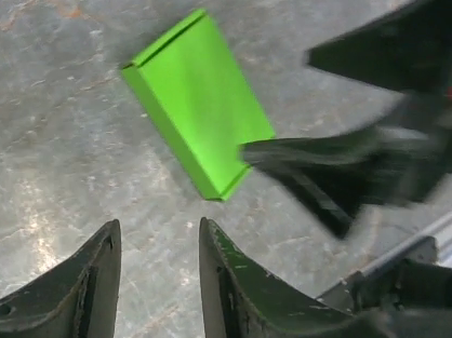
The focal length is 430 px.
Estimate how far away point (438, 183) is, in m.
0.193
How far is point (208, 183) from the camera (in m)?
0.333
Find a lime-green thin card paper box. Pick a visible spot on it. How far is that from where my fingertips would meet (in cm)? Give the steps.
Where the fingertips would meet: at (157, 229), depth ≈ 14.9 cm
Lime-green thin card paper box: at (190, 85), depth ≈ 31.6 cm
Forward = object depth - fingertip depth = 31.6 - 14.9 = 16.7 cm
Right of the fingertips ≈ 2.2 cm
Down from the fingertips ≈ -8.5 cm
Straight-line distance = √(forward² + right² + down²) = √(16.7² + 2.2² + (-8.5)²) = 18.9 cm
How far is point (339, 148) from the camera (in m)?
0.186
